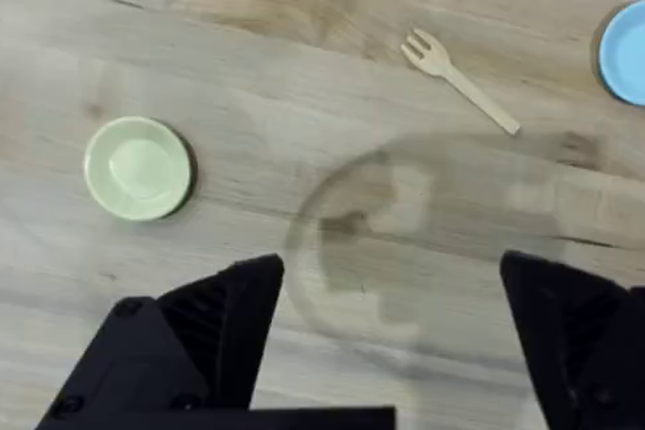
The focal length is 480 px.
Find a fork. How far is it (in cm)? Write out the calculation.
Position in the image: (458, 79)
Edge pixels: (407, 34), (501, 129)
Span in pixels = √((501 - 407)² + (129 - 34)²) = 134 px
True span ≈ 10.5 cm
Depth = focal length · true span / span in pixels = 480 · 10.5 / 134 = 37.6 cm
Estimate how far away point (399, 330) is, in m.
0.41
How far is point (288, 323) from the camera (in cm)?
40.1
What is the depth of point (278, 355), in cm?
40.4
